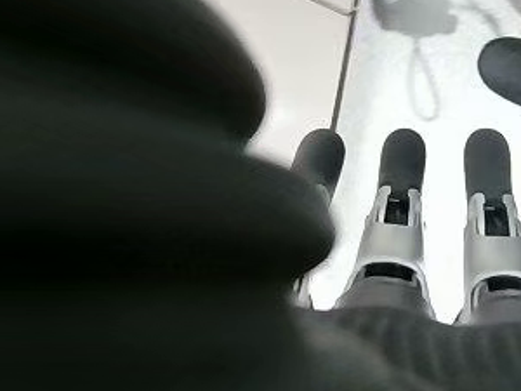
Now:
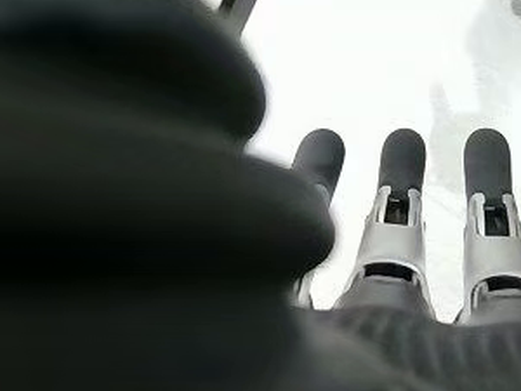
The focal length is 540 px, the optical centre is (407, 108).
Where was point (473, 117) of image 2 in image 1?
out of view
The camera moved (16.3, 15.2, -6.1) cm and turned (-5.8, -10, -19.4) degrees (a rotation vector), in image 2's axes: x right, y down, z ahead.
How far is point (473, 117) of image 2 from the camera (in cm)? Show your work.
Match in image 1: out of view, so can't triangulate
Estimated depth ≈ 58.6 cm
